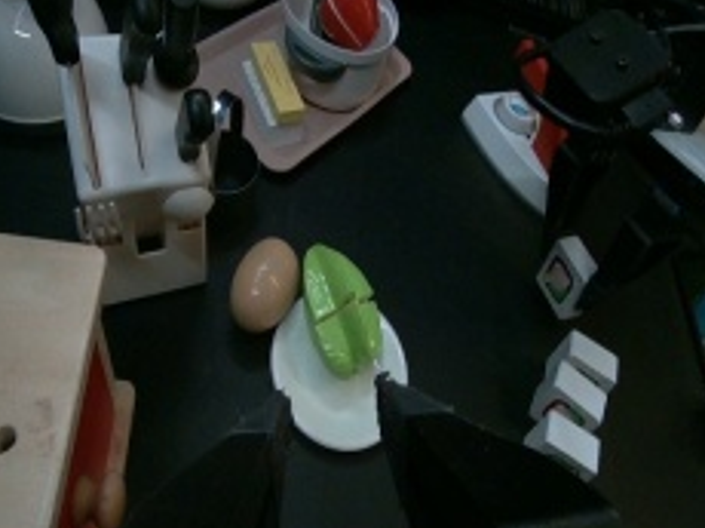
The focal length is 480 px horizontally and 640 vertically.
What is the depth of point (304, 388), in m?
0.360
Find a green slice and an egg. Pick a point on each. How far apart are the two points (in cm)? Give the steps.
Green slice: at (341, 320), depth ~ 35.6 cm
Egg: at (262, 283), depth ~ 35.3 cm
Offset in the image plane ~ 6.2 cm
Depth offset = 35.6 - 35.3 = 0.3 cm
Distance = sqrt(offset in the image plane**2 + depth offset**2) = sqrt(6.2**2 + 0.3**2) = 6.2 cm
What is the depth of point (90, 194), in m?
0.279
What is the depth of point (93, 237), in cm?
30.2
